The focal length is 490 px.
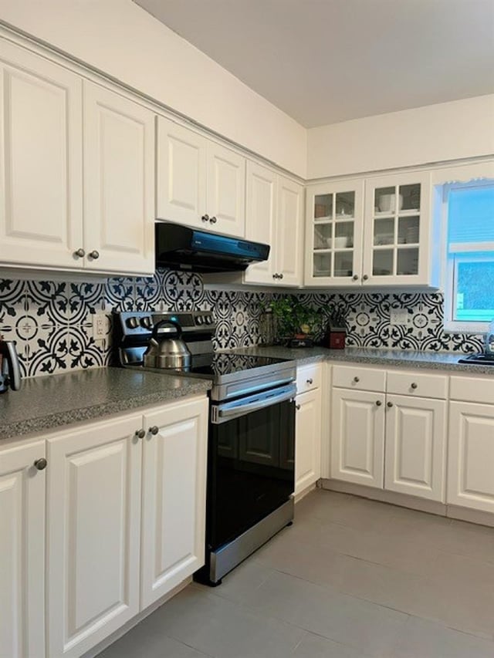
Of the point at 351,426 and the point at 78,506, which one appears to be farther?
the point at 351,426

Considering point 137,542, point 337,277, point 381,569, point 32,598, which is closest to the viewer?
point 32,598

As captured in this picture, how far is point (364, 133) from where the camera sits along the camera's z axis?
3191 millimetres

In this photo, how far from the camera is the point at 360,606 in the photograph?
2.01 m

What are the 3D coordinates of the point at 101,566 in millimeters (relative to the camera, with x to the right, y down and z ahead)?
(-477, 779, 1606)

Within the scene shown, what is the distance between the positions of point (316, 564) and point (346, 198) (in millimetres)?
2254

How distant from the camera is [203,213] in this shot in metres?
2.45

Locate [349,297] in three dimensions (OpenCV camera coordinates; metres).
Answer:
(0.76, -0.23, 3.63)

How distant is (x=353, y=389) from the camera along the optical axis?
3078mm

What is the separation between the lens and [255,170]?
2.86 meters

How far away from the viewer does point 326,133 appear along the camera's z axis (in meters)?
3.33

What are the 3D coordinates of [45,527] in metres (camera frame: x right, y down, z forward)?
(-0.58, 0.57, 1.41)

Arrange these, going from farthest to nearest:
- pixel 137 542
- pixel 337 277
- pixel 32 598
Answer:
pixel 337 277, pixel 137 542, pixel 32 598

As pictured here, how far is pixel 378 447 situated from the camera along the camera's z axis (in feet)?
9.86

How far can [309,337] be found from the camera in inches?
140

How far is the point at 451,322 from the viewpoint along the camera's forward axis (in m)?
3.30

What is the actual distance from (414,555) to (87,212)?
2.20 m

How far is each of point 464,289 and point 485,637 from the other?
2.12 m

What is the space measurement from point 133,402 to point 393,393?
1.80m

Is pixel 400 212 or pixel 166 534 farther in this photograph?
pixel 400 212

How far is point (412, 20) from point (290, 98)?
920 millimetres

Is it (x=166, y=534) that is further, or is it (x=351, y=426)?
(x=351, y=426)

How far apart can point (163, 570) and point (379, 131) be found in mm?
2788
